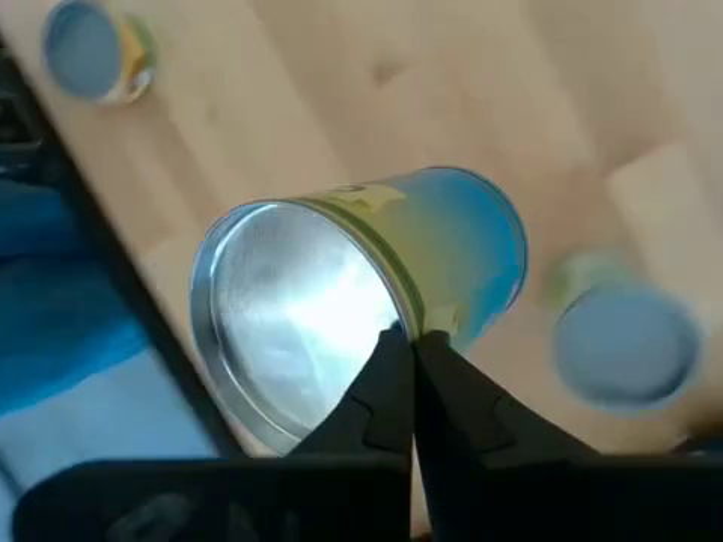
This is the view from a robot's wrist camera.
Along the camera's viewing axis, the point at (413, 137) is 309 mm out.
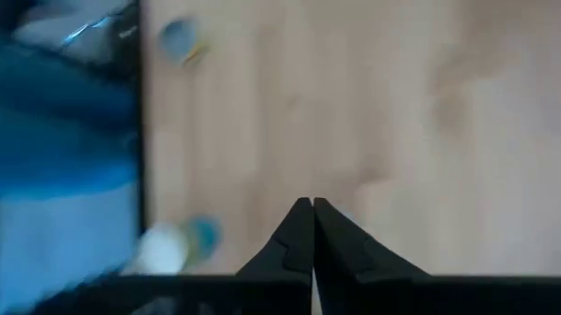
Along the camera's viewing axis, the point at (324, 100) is 418 mm out.
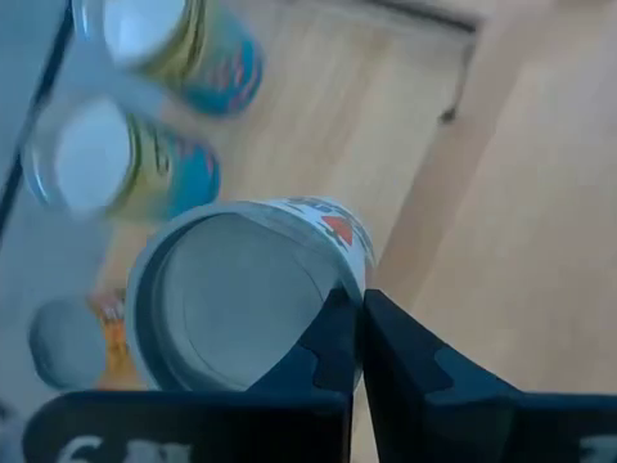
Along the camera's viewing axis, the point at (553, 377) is 373 mm out.
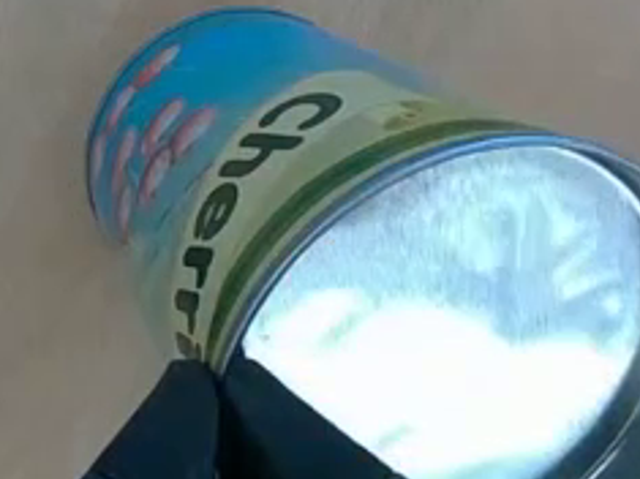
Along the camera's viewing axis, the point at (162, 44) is 183 mm out.
